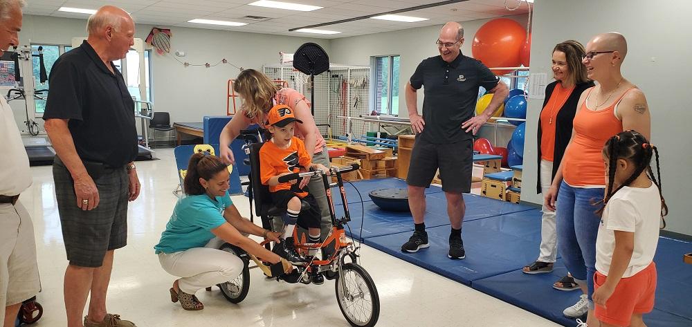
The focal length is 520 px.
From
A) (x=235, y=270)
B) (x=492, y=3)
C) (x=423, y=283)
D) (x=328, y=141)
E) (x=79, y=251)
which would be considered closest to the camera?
(x=79, y=251)

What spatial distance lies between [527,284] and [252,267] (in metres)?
1.73

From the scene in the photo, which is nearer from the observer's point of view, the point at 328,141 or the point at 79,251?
the point at 79,251

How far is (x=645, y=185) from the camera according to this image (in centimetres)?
190

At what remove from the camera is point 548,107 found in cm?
327

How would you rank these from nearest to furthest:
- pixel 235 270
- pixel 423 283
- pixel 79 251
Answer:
1. pixel 79 251
2. pixel 235 270
3. pixel 423 283

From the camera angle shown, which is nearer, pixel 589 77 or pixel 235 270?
pixel 589 77

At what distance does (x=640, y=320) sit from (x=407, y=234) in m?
2.50

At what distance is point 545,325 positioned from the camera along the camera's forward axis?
111 inches

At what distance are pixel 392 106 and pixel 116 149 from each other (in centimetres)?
1155

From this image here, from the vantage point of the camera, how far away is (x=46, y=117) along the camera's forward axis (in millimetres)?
2129

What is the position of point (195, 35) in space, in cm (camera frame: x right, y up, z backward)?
(-378, 321, -1308)

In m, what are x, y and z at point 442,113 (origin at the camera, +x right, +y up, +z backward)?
(0.69, 0.35, -3.70)

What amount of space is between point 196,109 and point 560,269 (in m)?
11.2

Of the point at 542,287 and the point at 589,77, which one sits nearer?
the point at 589,77

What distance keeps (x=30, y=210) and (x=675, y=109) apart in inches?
245

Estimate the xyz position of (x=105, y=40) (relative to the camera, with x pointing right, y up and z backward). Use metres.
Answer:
(-1.05, 0.54, -2.27)

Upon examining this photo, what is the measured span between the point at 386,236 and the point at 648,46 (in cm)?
288

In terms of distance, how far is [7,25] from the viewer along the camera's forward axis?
1810 millimetres

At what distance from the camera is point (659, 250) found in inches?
162

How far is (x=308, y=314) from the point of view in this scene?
2928 millimetres

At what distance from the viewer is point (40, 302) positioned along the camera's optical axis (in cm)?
301

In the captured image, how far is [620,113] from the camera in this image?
223 cm
